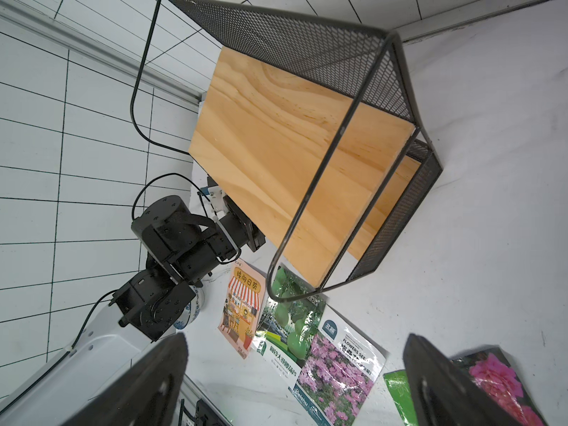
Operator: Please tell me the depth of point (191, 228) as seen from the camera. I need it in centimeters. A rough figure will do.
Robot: 31 centimeters
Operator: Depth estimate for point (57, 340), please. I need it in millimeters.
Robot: 573 millimeters
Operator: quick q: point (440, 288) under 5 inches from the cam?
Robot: no
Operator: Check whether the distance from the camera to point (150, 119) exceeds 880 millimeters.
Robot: no
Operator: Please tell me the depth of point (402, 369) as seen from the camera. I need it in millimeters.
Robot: 320 millimeters
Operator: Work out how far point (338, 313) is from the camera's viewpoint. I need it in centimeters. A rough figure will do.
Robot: 39 centimeters
